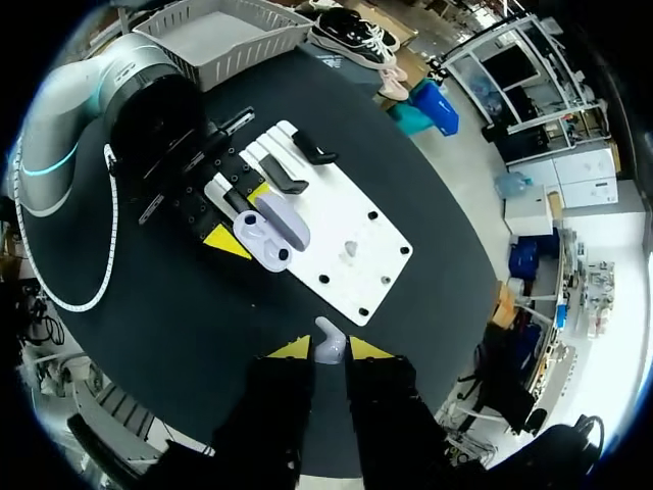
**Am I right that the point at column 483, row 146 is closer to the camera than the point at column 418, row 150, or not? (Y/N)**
N

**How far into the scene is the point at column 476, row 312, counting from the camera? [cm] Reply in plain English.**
The depth of the point at column 476, row 312 is 44.9 cm.

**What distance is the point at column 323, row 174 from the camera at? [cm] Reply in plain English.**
The range from the camera to the point at column 323, row 174 is 29.2 cm.

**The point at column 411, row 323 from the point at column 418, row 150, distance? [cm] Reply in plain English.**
In the real scene, the point at column 411, row 323 and the point at column 418, row 150 are separated by 34.2 cm, point to point.

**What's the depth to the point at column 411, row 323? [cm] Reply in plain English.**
Looking through the camera, the point at column 411, row 323 is about 35.9 cm away.

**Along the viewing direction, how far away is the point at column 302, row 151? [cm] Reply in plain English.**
The point at column 302, row 151 sits 26.9 cm from the camera.

